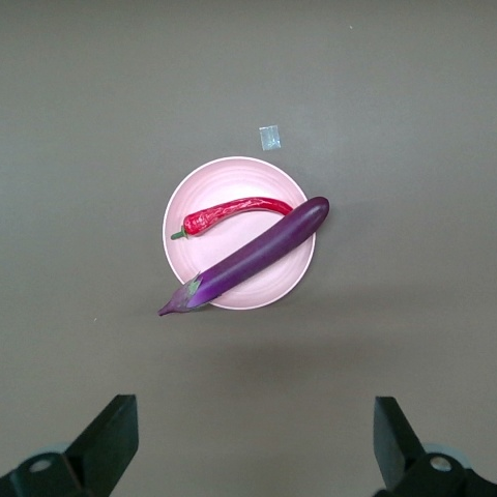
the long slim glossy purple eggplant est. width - 36 millimeters
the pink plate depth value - 524 millimeters
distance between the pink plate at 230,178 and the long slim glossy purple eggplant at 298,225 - 113 millimeters
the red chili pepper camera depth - 521 millimeters
